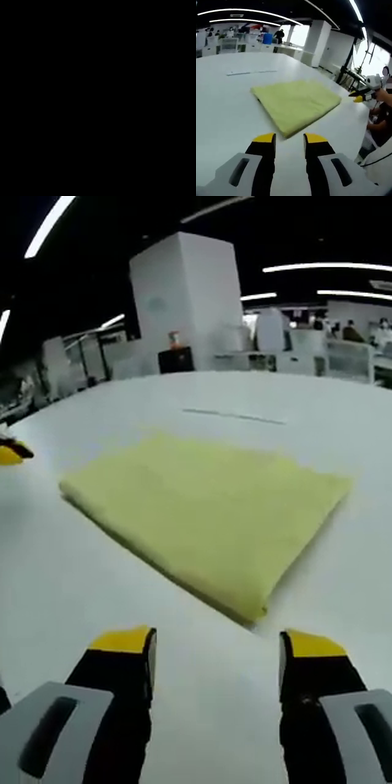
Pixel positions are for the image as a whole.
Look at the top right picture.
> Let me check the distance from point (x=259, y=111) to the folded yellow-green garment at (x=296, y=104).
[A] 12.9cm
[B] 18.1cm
[A]
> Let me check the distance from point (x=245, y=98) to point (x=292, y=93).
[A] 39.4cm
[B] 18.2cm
[B]
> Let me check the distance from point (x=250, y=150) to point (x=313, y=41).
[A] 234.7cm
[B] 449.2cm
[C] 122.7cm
[B]
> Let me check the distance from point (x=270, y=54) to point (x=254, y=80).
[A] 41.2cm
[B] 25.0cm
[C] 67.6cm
[C]
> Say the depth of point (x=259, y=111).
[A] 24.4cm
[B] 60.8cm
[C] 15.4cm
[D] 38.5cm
[A]
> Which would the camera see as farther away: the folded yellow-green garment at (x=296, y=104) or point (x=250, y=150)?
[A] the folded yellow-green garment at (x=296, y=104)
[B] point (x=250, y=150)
[A]
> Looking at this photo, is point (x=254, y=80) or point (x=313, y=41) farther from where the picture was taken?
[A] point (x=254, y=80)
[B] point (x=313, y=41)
[B]
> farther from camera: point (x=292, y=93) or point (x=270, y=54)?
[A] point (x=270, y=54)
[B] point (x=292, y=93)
[A]
